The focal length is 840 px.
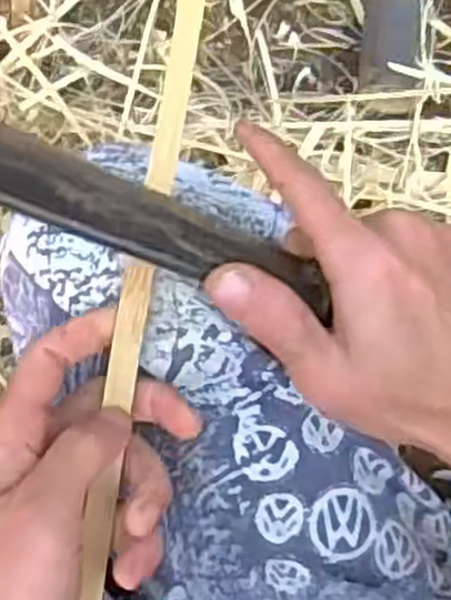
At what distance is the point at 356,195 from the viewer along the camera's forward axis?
812 mm

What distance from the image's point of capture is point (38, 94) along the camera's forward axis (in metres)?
0.83

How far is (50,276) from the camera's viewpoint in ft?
1.21

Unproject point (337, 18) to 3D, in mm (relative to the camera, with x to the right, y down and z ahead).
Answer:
(120, -302, 877)

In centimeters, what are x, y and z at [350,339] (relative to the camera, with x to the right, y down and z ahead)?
(4.7, 1.4, 32.6)

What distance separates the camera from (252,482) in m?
0.39

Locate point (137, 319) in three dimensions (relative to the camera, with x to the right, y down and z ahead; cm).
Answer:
(-3.7, 0.8, 35.6)

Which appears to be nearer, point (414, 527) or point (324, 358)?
point (324, 358)

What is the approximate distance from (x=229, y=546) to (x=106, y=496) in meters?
0.08

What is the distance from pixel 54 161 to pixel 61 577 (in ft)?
0.47

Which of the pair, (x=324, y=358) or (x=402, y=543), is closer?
(x=324, y=358)

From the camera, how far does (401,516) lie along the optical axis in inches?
17.22

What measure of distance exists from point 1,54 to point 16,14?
0.05 meters

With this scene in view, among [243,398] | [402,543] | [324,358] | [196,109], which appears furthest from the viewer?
[196,109]

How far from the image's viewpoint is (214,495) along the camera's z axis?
38.7 cm

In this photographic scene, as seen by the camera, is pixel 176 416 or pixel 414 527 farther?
pixel 414 527

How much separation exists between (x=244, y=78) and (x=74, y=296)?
53.6cm

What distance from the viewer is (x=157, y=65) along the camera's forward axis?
0.84 metres

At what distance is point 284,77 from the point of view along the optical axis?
0.85m

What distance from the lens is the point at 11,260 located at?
38.2 centimetres

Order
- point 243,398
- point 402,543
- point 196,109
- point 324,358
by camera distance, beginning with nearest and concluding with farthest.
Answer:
point 324,358 < point 243,398 < point 402,543 < point 196,109

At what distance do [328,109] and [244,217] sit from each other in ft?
1.61

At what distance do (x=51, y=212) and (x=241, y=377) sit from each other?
12.9 cm
